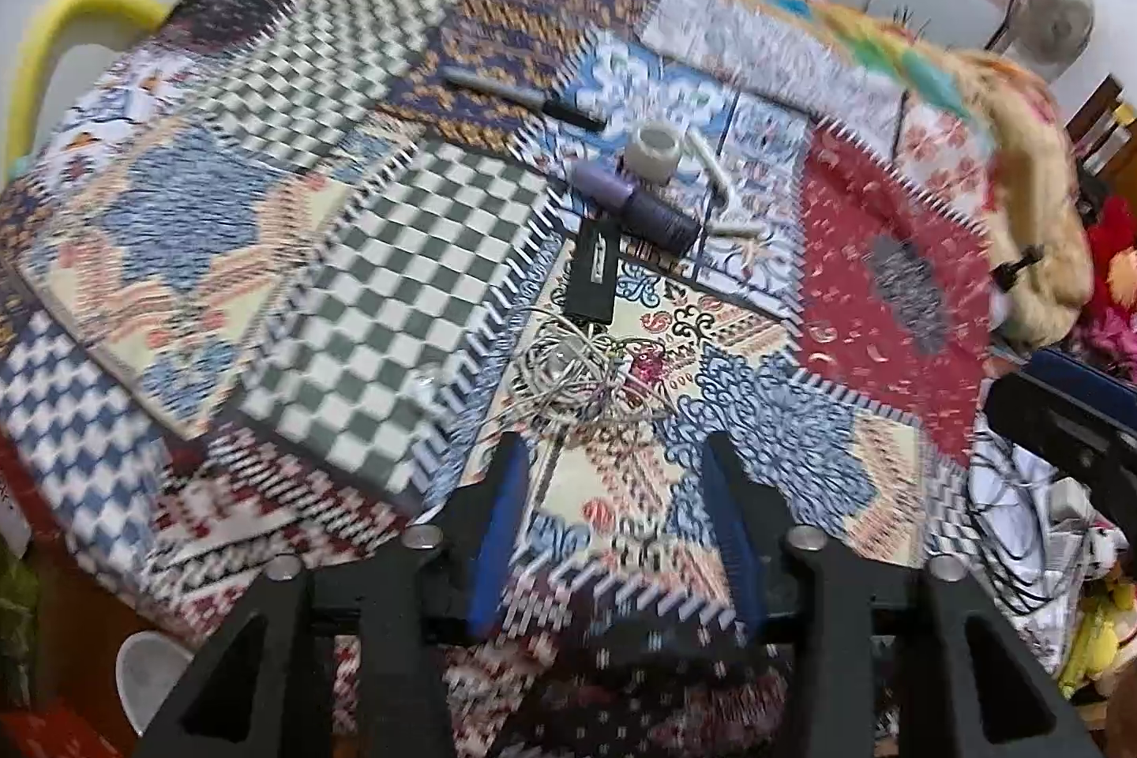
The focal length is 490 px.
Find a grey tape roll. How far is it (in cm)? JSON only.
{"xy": [655, 151], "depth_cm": 29.6}
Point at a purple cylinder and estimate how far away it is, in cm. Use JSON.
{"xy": [636, 206], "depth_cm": 27.2}
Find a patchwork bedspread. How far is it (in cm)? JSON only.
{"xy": [363, 305], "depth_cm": 22.0}
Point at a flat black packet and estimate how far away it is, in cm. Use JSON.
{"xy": [600, 273], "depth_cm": 26.2}
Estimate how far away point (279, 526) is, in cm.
16.0
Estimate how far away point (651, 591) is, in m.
0.19
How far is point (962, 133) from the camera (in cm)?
38.5
